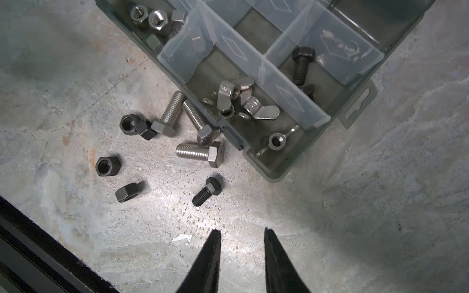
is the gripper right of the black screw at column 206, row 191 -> Yes.
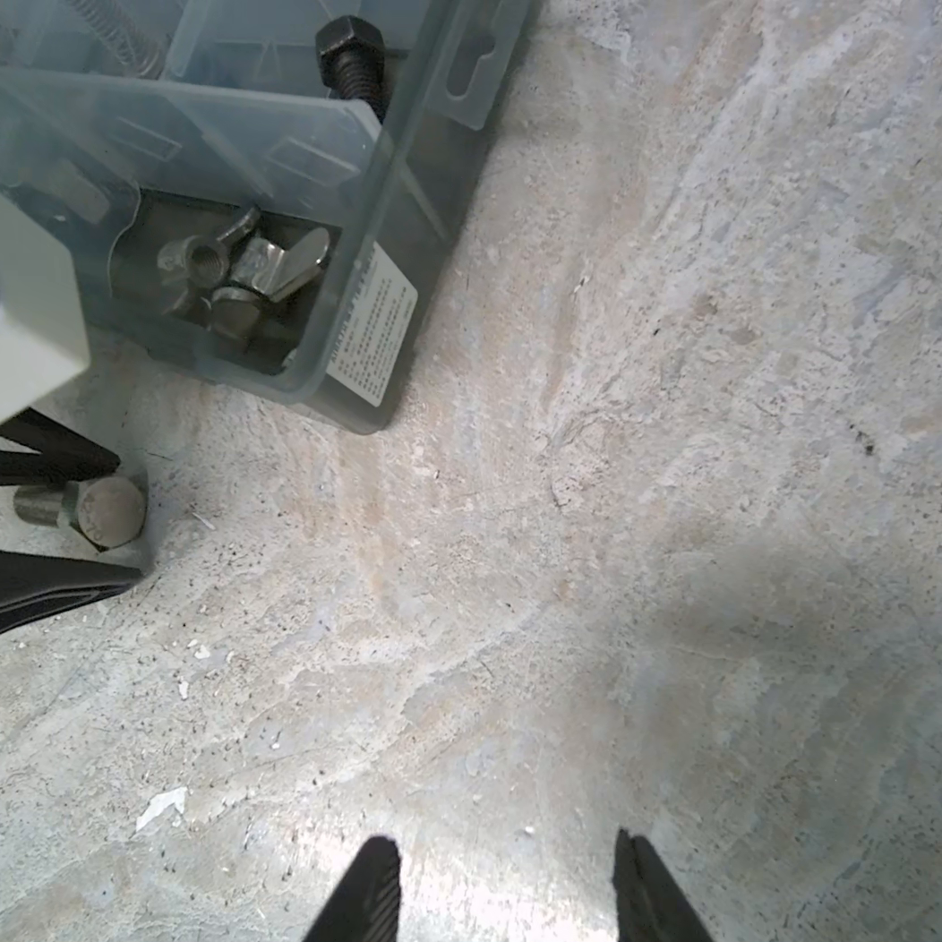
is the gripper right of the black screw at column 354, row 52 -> Yes.
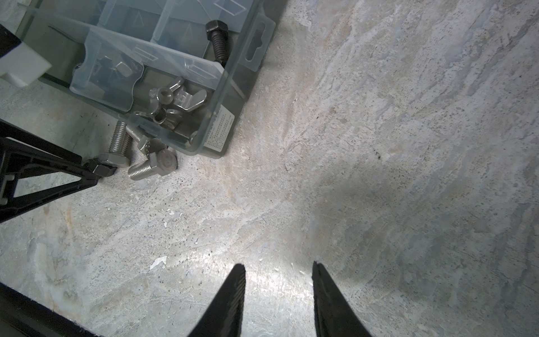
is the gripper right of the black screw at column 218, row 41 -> Yes.
